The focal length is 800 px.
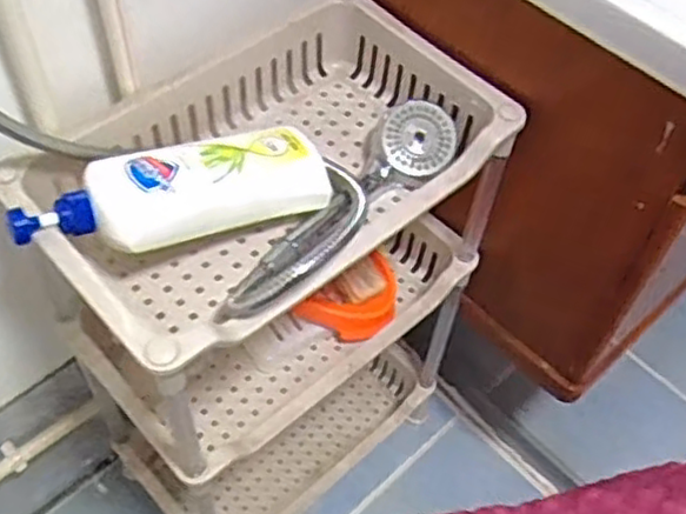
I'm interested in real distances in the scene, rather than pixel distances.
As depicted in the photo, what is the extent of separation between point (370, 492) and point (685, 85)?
82.2 centimetres

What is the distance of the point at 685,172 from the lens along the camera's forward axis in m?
0.659

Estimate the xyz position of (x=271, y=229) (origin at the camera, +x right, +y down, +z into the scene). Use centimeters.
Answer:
(-6.5, -2.5, 72.6)

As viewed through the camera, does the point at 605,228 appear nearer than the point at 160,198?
No

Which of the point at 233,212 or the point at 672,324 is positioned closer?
the point at 233,212

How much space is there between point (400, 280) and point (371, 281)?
77 millimetres

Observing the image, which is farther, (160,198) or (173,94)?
(173,94)

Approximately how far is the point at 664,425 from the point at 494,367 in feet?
0.928

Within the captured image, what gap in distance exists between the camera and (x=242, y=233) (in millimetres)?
719

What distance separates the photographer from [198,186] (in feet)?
2.162

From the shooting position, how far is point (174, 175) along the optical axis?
0.649m

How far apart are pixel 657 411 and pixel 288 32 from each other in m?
0.889

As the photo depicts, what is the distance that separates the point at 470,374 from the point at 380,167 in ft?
2.452

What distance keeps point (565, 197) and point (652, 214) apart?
0.078 meters

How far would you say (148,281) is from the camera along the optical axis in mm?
695

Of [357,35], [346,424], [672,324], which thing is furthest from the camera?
[672,324]

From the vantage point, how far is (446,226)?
92.8cm

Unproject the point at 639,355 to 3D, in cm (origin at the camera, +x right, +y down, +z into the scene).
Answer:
(50.0, 16.7, 134.8)

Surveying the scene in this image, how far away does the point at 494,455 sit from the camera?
1.216 m

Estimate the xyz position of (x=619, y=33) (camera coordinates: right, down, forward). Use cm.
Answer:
(20.8, -16.8, 60.2)

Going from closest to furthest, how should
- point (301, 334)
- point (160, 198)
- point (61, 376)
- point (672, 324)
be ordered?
point (160, 198) → point (301, 334) → point (61, 376) → point (672, 324)

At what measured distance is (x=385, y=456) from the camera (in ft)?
4.022

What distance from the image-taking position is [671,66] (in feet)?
1.912
